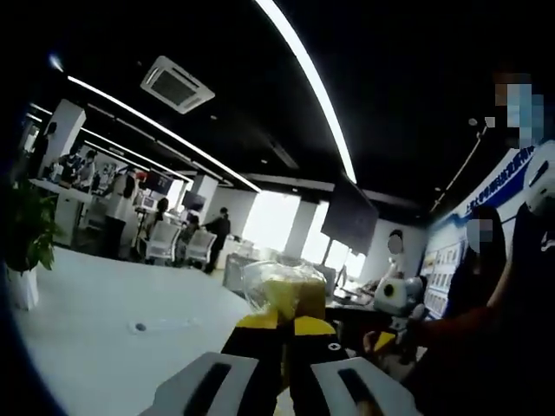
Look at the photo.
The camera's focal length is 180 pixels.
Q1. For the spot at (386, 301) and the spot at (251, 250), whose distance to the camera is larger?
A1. spot at (251, 250)

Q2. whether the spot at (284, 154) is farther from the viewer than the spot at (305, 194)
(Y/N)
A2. N.

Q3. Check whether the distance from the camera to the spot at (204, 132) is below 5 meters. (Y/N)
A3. Y.

